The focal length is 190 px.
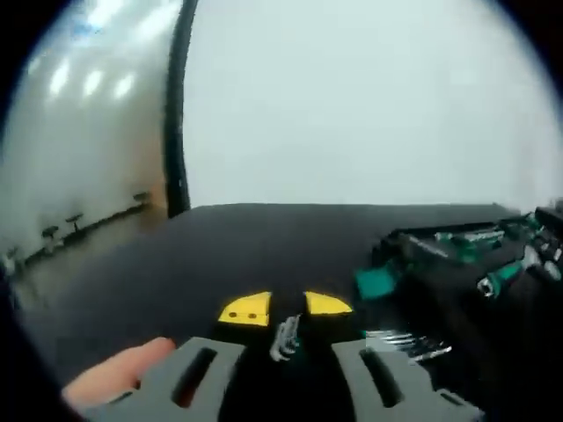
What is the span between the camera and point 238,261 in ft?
0.74

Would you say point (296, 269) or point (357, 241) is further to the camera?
point (357, 241)

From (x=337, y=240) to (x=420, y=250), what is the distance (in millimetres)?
133

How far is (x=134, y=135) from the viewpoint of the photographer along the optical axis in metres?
0.34

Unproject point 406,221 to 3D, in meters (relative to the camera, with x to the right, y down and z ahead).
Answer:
(0.234, 0.021, 0.304)

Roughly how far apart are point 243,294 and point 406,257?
0.522 ft

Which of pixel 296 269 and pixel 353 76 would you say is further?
pixel 353 76

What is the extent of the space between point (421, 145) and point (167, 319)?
62.9 centimetres

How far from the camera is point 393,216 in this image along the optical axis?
13.51 inches

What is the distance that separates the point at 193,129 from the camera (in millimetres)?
481

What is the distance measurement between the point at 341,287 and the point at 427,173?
18.61 inches

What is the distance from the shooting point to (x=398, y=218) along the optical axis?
1.077 feet

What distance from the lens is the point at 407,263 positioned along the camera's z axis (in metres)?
0.13

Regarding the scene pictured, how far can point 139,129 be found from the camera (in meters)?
0.35

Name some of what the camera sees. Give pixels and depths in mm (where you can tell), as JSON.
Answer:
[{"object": "open black toolbox", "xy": [466, 264]}, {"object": "black table", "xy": [264, 245], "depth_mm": 266}]

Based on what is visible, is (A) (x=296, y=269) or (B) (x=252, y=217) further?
(B) (x=252, y=217)

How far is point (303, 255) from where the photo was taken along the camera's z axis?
0.765 feet

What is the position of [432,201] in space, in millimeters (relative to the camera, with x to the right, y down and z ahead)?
(449, -28, 439)
